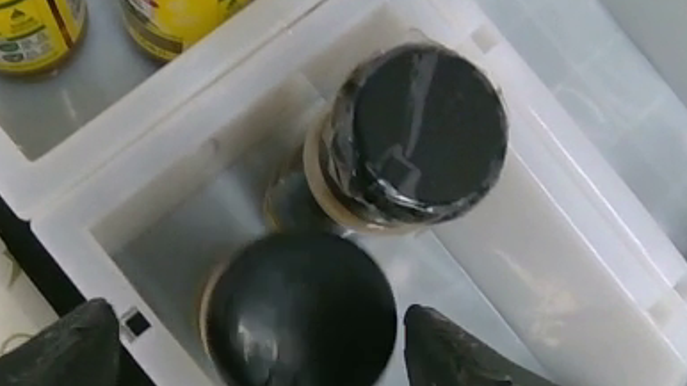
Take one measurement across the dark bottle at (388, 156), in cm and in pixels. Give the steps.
True size ≈ 3.7 cm
Edge pixels: (327, 112), (464, 212)
Size in pixels = sqrt((464 - 327)^2 + (212 - 112)^2) = 170 px
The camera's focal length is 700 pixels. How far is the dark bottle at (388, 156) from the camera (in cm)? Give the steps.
Depth = focal length * true size / size in pixels = 700 * 3.7 / 170 = 15.2 cm
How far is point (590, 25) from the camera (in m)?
0.284
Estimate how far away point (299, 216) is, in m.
0.201
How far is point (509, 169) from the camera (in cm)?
19.3
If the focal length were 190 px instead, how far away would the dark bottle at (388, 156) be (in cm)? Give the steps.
Depth = focal length * true size / size in pixels = 190 * 3.7 / 170 = 4.1 cm
